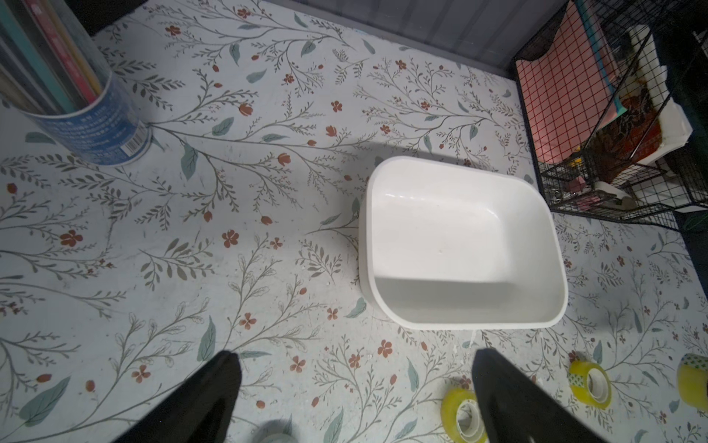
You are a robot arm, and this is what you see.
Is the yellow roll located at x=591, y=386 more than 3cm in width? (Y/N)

Y.

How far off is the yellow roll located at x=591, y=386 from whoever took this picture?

33.1cm or so.

